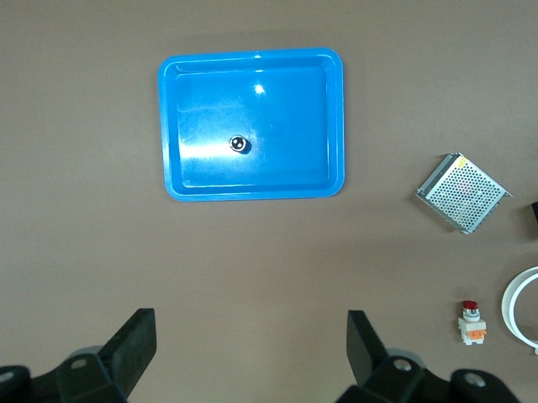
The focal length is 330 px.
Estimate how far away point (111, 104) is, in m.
0.621
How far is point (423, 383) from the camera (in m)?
0.099
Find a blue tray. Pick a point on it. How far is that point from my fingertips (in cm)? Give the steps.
Where the fingertips would meet: pixel (251, 328), depth ≈ 16.4 cm
Blue tray: pixel (253, 119), depth ≈ 61.6 cm
Ahead = object depth − fingertip depth = 61.6 − 16.4 = 45.2 cm
Right of the fingertips ≈ -2.4 cm
Down from the fingertips ≈ -22.4 cm
Total distance = √(ahead² + right² + down²) = √(45.2² + (-2.4)² + (-22.4)²) = 50.5 cm
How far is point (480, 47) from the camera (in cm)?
58.8
